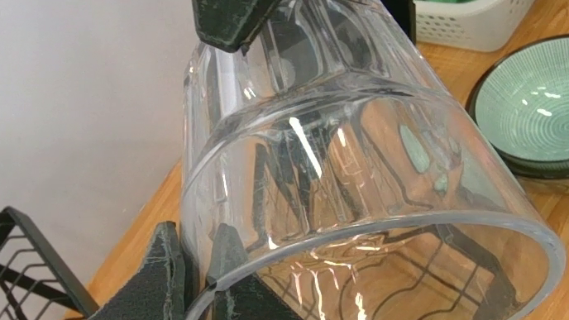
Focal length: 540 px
How far off is the spot at pixel column 432, row 169 from the spot at pixel column 552, row 298?
[A] 73.2cm
[B] 18.1cm
[C] 36.4cm
Answer: C
Please determine whether the spot at pixel column 99, row 232 is closer to the camera than the spot at pixel column 549, row 304.
[A] No
[B] Yes
Answer: A
The spot at pixel column 552, row 298 — depth?
[A] 42.3cm
[B] 23.4cm
Answer: A
Now determine: the spot at pixel column 59, row 178 or the spot at pixel column 0, row 272, which is farther from the camera?
[A] the spot at pixel column 0, row 272
[B] the spot at pixel column 59, row 178
Answer: B
What distance separates the spot at pixel column 432, row 169 from the camera?
[A] 11.5cm
[B] 16.5cm
Answer: A
Tell me the distance between the camera and the spot at pixel column 169, row 194.
[A] 69.9cm
[B] 34.9cm
Answer: A
